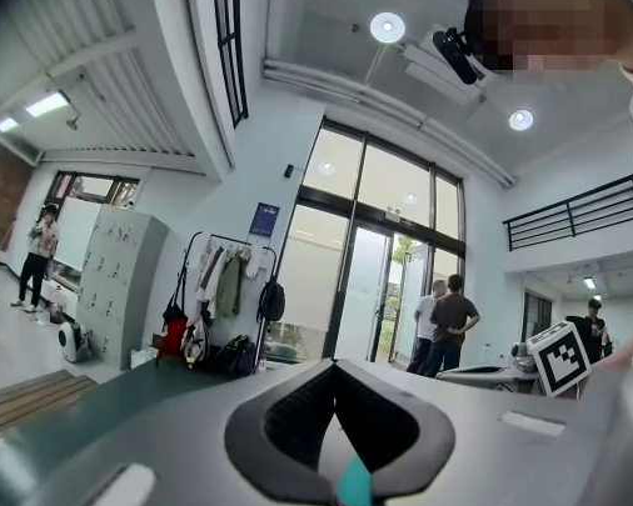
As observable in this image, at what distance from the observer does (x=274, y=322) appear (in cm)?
249.2

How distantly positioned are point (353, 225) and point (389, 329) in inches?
76.37

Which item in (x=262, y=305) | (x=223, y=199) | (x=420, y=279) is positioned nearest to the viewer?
(x=262, y=305)

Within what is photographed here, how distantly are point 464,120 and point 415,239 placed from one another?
10.724 feet

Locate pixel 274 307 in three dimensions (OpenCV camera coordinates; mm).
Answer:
(-442, 566, 1909)

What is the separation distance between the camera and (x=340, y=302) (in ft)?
8.692

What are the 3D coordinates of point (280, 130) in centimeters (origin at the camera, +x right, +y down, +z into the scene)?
(-59.0, -194.1, 276.3)

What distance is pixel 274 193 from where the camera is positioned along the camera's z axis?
2.520m

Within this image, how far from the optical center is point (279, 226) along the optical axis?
2.433 metres

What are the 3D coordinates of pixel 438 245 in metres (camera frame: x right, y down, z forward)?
(2.272, -0.174, 3.134)

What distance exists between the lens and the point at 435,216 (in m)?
3.252

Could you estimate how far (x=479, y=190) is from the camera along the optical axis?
3.385 m

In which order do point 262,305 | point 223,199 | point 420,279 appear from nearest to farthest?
point 262,305 → point 223,199 → point 420,279

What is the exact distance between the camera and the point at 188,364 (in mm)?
1536

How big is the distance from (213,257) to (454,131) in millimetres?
5527

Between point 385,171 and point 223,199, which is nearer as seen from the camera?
point 223,199

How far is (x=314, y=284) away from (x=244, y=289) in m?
0.965

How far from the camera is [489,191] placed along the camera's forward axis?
3469 mm

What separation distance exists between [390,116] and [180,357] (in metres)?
4.928

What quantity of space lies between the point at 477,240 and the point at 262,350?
171.09 inches

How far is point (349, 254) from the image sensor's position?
282.3cm

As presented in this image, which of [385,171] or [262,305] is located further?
[385,171]

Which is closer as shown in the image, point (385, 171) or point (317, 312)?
point (317, 312)
